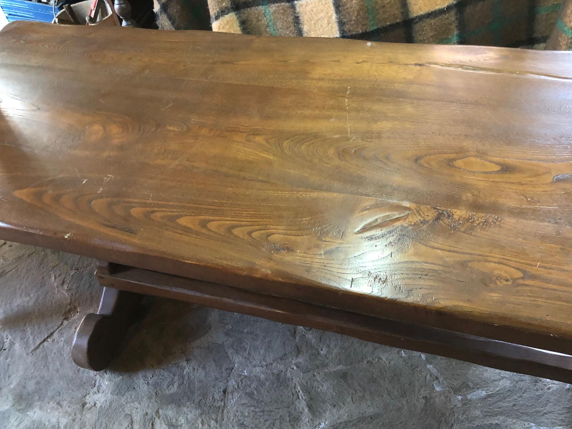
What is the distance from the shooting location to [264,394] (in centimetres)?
103

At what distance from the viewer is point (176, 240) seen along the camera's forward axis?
63 cm

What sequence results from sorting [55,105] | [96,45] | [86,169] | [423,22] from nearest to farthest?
[86,169] < [55,105] < [96,45] < [423,22]

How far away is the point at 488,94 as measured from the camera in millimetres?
796

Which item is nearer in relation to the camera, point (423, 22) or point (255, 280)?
point (255, 280)

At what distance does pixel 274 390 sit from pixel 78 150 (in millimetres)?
692

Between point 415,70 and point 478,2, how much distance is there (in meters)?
0.61

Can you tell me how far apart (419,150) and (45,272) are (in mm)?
1167

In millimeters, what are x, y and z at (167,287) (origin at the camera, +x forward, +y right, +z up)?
(869, -239, -147)

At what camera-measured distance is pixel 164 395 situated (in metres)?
1.04

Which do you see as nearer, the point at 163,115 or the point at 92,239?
the point at 92,239

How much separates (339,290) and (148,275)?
480 millimetres

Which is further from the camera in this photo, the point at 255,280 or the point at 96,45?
the point at 96,45

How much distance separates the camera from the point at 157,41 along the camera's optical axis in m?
1.04

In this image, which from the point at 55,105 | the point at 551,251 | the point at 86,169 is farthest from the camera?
the point at 55,105

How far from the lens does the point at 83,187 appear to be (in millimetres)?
716

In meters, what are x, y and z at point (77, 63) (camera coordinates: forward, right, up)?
(0.99, -0.48, 0.35)

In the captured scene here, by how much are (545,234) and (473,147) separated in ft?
0.63

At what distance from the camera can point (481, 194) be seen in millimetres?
641

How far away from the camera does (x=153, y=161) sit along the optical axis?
749 millimetres

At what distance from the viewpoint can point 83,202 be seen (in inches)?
27.3

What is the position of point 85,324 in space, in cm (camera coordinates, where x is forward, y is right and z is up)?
(104, -48, -27)

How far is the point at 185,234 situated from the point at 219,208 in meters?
0.07
